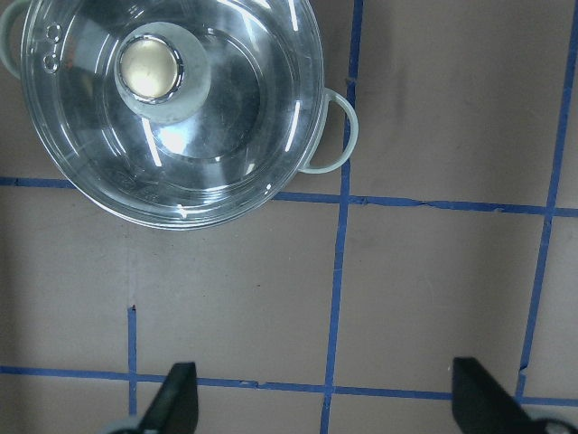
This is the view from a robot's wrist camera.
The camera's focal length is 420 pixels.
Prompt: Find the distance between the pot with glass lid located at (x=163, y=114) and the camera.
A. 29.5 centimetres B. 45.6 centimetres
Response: A

